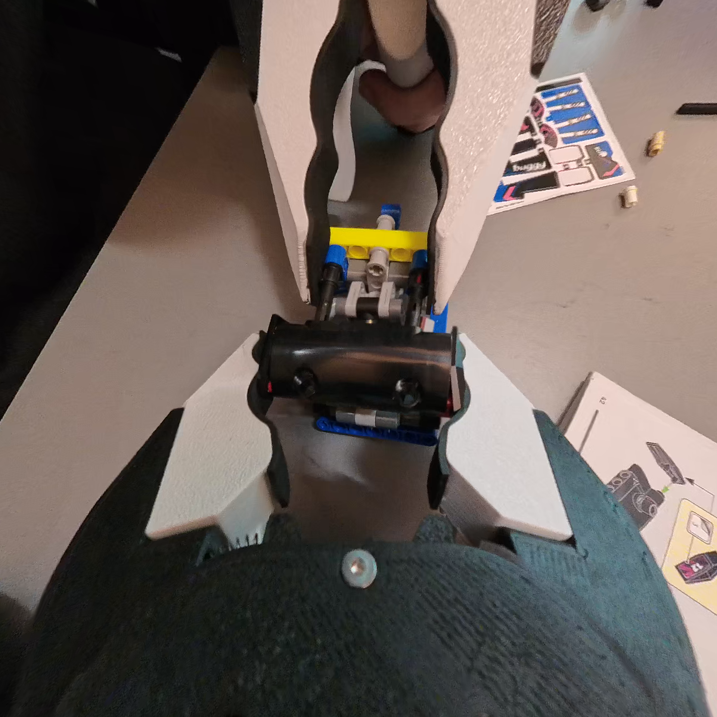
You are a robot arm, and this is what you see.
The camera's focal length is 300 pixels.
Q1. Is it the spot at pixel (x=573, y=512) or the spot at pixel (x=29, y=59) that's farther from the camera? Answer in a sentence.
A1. Given the spot at pixel (x=573, y=512) and the spot at pixel (x=29, y=59), the farther one from the lens is the spot at pixel (x=29, y=59).

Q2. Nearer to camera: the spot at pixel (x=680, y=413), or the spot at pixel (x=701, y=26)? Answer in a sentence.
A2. For the spot at pixel (x=680, y=413) versus the spot at pixel (x=701, y=26), closer to the camera is the spot at pixel (x=680, y=413).

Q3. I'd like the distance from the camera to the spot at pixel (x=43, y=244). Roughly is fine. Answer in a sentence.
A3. The depth of the spot at pixel (x=43, y=244) is 0.18 m.

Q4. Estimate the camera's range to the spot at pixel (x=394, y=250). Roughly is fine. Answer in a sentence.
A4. The camera sees the spot at pixel (x=394, y=250) at a depth of 0.11 m.

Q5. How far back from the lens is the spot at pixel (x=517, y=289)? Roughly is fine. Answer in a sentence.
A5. In this image, the depth of the spot at pixel (x=517, y=289) is roughly 0.16 m.

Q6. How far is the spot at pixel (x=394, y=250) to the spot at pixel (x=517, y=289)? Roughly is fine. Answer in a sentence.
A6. The real-world distance between the spot at pixel (x=394, y=250) and the spot at pixel (x=517, y=289) is approximately 0.09 m.

